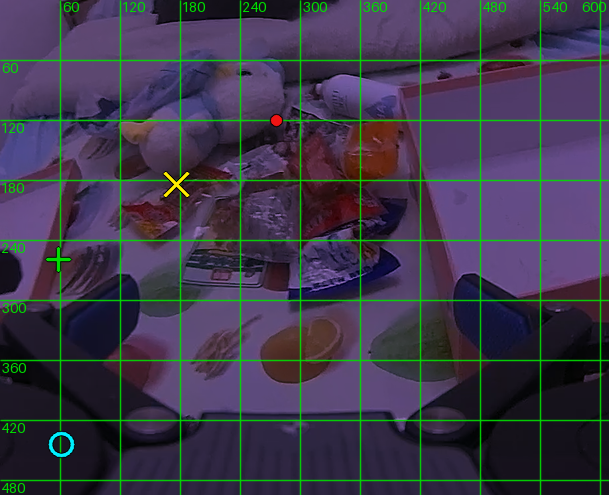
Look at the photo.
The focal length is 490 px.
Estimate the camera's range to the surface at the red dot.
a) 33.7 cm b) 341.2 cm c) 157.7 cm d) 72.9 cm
d)
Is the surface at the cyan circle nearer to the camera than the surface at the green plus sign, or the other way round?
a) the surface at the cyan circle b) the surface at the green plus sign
a)
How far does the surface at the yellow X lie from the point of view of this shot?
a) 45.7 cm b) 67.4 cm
b)
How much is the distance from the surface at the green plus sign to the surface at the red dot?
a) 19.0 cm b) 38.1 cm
b)
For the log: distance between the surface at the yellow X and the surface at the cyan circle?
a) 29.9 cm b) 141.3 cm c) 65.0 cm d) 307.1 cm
c)
